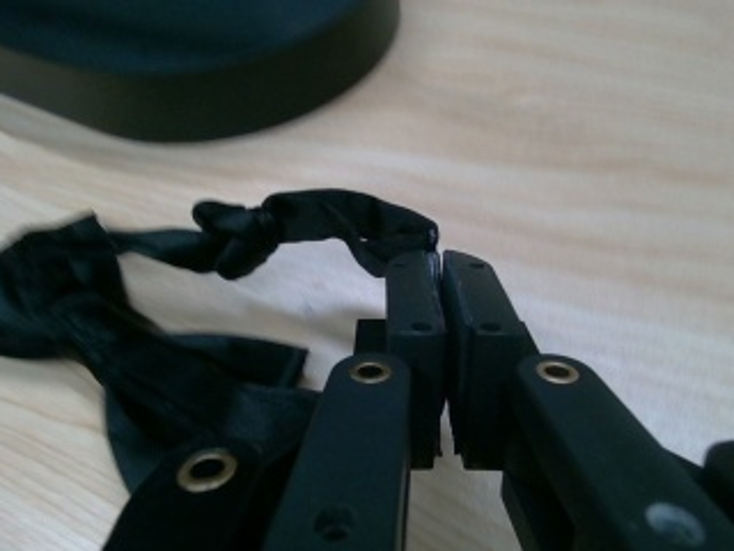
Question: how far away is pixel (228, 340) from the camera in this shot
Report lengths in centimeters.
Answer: 11.5 centimeters

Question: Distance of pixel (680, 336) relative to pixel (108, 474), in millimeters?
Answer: 141 millimeters

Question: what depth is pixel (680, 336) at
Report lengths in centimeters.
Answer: 12.6 centimeters

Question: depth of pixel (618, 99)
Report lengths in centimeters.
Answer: 17.4 centimeters

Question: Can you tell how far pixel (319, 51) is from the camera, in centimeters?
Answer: 16.3 centimeters

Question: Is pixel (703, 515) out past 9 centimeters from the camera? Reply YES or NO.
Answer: NO

